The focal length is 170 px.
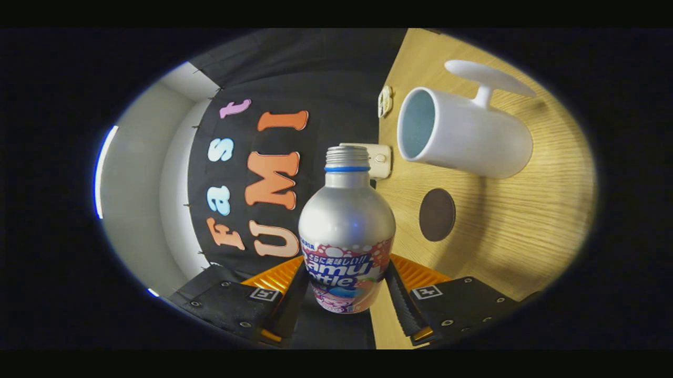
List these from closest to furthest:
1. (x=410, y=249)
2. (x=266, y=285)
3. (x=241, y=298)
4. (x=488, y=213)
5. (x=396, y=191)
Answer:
(x=241, y=298) → (x=266, y=285) → (x=488, y=213) → (x=410, y=249) → (x=396, y=191)

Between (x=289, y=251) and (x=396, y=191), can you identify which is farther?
(x=289, y=251)

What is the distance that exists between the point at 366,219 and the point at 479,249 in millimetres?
140

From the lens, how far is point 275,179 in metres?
0.79

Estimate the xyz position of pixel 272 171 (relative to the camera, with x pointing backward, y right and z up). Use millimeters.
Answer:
(-783, -331, 134)

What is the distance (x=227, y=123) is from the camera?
29.08 inches

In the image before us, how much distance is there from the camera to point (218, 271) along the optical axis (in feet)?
2.88

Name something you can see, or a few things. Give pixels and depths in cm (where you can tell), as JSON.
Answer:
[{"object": "bottle", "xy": [346, 230], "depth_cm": 9.3}, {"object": "wooden desk", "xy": [526, 230]}, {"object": "white cup", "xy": [462, 139], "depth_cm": 8.5}, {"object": "dark round coaster", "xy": [437, 214], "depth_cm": 22.4}]

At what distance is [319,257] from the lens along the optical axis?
99 millimetres

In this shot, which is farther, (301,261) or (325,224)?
(301,261)

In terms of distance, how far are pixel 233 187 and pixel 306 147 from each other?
0.47 m

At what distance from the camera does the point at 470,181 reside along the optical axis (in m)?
0.15

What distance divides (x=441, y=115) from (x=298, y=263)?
0.512 ft

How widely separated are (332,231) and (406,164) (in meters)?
0.32

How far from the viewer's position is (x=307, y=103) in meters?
0.72

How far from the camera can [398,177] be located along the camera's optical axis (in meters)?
0.41

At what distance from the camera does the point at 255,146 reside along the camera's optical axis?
0.76 meters

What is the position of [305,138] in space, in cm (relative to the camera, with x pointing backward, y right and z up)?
(-75.5, -16.5, 30.8)
